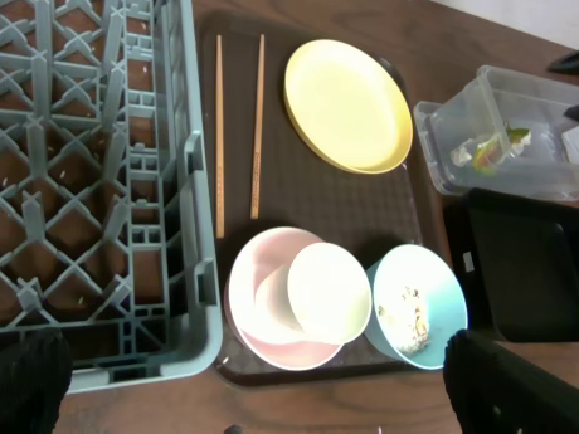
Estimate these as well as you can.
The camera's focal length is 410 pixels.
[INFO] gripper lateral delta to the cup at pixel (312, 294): 1.8 in to the right
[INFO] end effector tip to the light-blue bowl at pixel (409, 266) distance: 15.2 in
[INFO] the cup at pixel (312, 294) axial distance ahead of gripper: 7.0 in
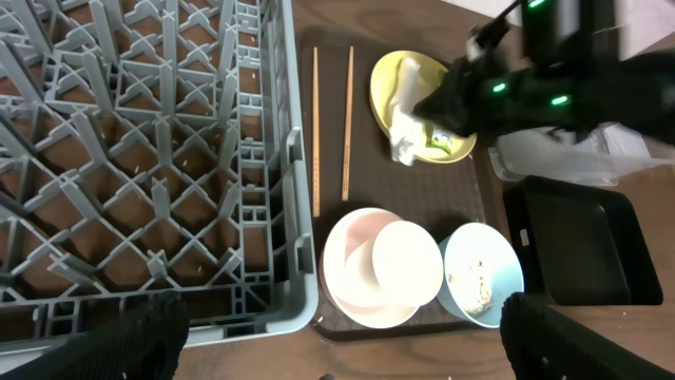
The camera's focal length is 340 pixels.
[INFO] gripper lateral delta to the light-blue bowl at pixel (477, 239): 6.9 in to the right
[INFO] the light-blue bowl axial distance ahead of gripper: 11.6 in
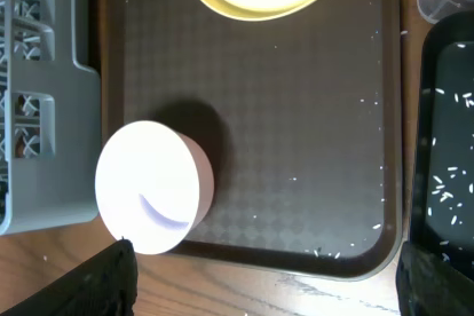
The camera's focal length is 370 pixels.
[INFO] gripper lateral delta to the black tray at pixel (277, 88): 0.5 in to the right
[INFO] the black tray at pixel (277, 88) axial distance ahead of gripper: 9.9 in
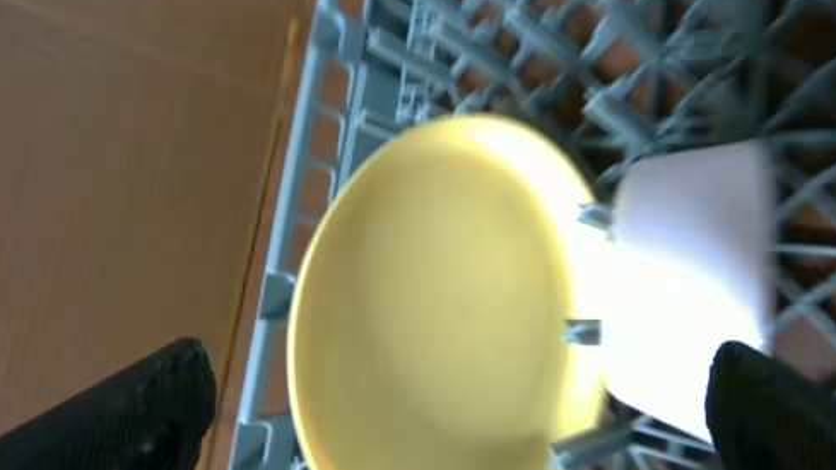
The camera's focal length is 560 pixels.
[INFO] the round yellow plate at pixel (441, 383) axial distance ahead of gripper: 4.7 in
